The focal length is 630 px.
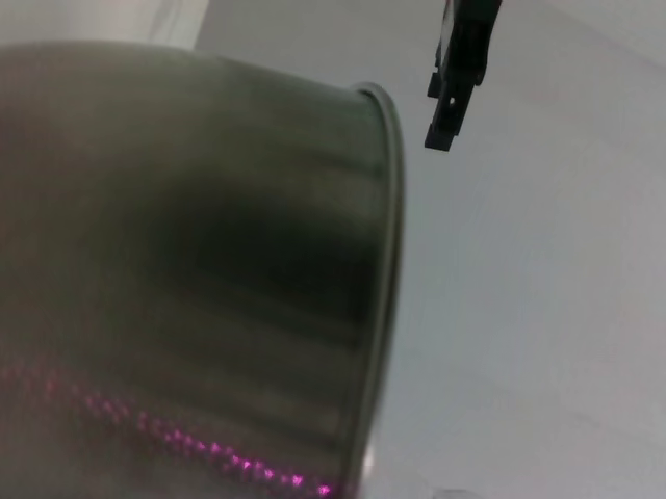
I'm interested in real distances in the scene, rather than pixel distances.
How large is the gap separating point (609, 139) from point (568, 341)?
0.285m

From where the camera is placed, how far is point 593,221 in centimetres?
86.3

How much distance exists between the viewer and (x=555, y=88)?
0.859m

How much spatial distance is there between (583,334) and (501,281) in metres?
0.139

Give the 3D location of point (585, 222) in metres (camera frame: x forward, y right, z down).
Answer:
(0.860, 0.332, -0.038)

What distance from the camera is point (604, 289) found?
861mm

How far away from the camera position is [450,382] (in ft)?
2.604

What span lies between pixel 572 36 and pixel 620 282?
0.342 m

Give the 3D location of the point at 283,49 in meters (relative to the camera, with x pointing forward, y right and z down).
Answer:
(0.764, -0.068, -0.244)

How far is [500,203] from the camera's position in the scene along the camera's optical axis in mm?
828

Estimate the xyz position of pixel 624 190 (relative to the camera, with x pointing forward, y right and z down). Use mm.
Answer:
(879, 394, -83)

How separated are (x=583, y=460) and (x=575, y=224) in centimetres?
31.2

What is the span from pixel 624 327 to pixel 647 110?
12.11 inches

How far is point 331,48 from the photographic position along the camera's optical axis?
77.9 centimetres

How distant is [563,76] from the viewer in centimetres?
86.3

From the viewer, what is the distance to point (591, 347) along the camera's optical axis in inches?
33.42

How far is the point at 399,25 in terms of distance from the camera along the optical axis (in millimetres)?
802

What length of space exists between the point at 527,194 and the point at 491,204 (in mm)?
54
